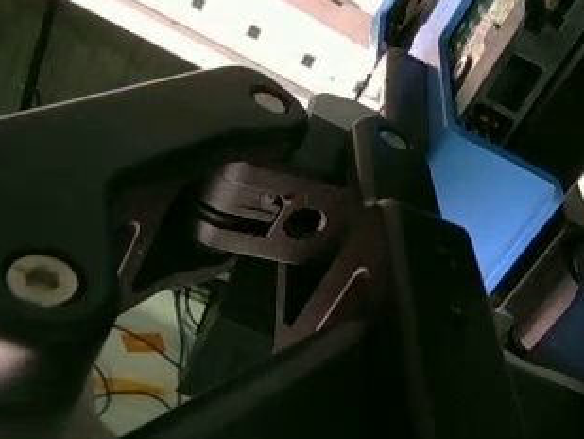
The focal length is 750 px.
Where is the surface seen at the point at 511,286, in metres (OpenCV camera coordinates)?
(0.041, 0.013, 0.136)

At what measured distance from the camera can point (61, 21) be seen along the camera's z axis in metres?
1.405

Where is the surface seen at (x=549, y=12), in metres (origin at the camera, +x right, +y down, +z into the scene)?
(0.043, -0.035, 0.119)

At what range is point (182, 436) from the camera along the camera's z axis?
2.65 inches

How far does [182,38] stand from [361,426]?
0.462m

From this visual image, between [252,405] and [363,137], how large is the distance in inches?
2.11

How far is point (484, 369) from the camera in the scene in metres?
0.079

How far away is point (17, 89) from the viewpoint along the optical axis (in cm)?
150.7

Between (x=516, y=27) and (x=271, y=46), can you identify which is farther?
(x=271, y=46)

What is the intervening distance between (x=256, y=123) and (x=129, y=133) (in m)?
0.018

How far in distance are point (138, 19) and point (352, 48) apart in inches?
5.57

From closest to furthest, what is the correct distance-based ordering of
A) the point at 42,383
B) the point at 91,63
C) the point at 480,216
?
the point at 42,383 < the point at 480,216 < the point at 91,63

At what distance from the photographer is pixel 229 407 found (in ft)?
0.234

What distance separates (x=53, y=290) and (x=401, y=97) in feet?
0.280

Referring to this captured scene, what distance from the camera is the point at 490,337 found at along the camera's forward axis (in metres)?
0.083

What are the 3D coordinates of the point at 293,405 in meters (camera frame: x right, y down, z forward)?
(0.000, 0.018, 0.074)

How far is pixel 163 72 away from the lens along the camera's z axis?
4.692 feet

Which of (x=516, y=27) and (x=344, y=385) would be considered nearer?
(x=344, y=385)

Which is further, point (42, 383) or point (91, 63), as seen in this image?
point (91, 63)

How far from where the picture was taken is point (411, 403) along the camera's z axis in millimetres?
72

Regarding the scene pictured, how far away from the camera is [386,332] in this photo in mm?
83

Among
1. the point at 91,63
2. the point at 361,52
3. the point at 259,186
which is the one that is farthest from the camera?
the point at 91,63

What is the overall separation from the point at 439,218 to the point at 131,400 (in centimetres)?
170.1
